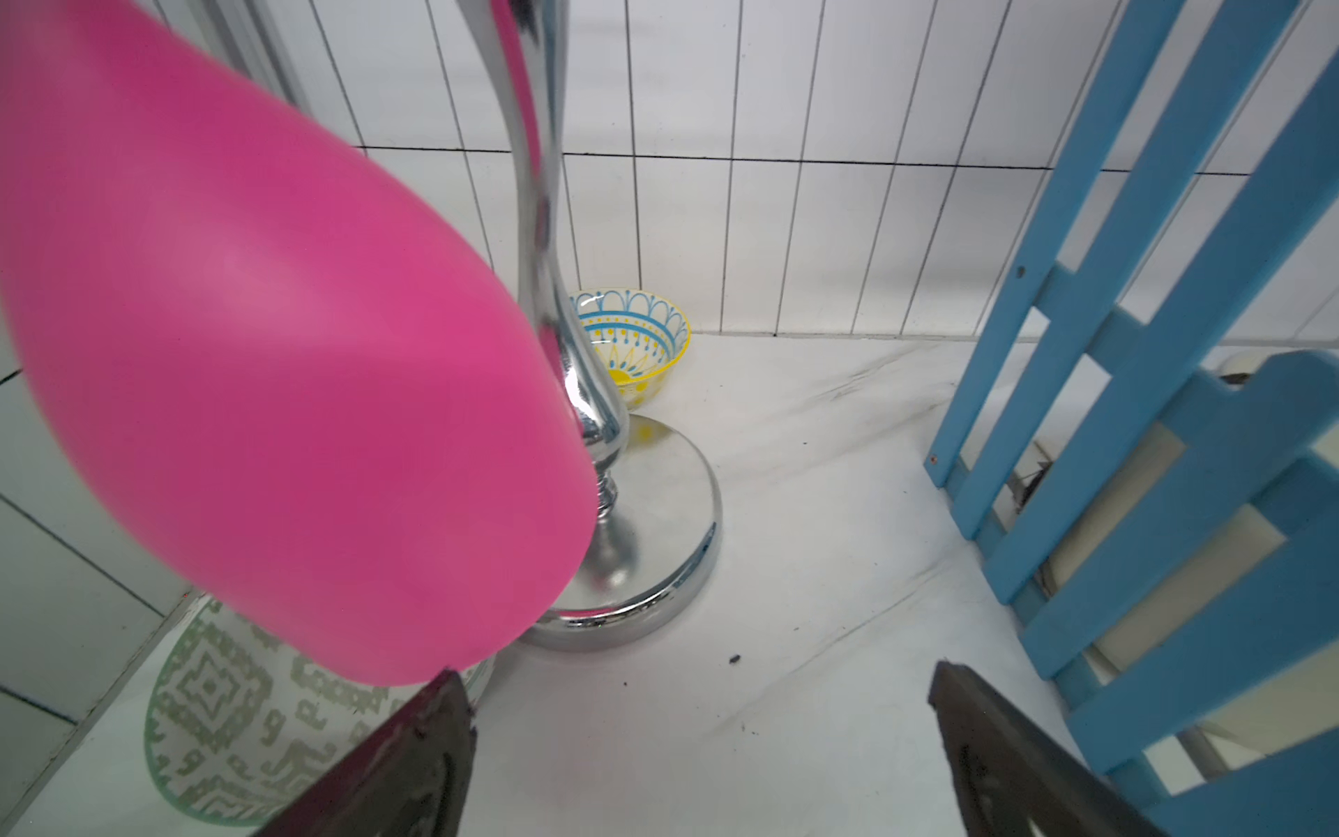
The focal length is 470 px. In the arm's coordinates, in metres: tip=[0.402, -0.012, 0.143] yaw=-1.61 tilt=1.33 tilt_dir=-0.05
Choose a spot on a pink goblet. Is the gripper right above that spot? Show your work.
Pink goblet: pixel (276, 363)
Where the gripper would land: (678, 835)
Error right in the image ≈ -0.064 m
Error up in the image ≈ 0.018 m
Image right, in the arm's axes = (cos(yaw), sin(yaw)) = (cos(-1.61), sin(-1.61)) = (-0.039, -0.999)
Image up, in the arm's axes = (-sin(yaw), cos(yaw)) = (0.999, -0.039)
Move = error right × image right + error up × image up = -0.064 × (-0.039, -0.999) + 0.018 × (0.999, -0.039) = (0.020, 0.063) m
Target = tip + move = (0.402, -0.012) + (0.020, 0.063) = (0.422, 0.051) m
Distance to move = √(0.020² + 0.063²) = 0.066 m
Lined up (within 0.02 m)? 0.066 ≥ 0.02, so no
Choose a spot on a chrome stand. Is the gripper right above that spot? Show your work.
Chrome stand: pixel (630, 552)
Where the gripper would land: (678, 835)
Error right in the image ≈ -0.028 m
Error up in the image ≈ 0.103 m
Image right, in the arm's axes = (cos(yaw), sin(yaw)) = (cos(-1.61), sin(-1.61)) = (-0.039, -0.999)
Image up, in the arm's axes = (-sin(yaw), cos(yaw)) = (0.999, -0.039)
Move = error right × image right + error up × image up = -0.028 × (-0.039, -0.999) + 0.103 × (0.999, -0.039) = (0.104, 0.024) m
Target = tip + move = (0.402, -0.012) + (0.104, 0.024) = (0.506, 0.012) m
Distance to move = √(0.104² + 0.024²) = 0.107 m
Lined up (within 0.02 m)? 0.107 ≥ 0.02, so no
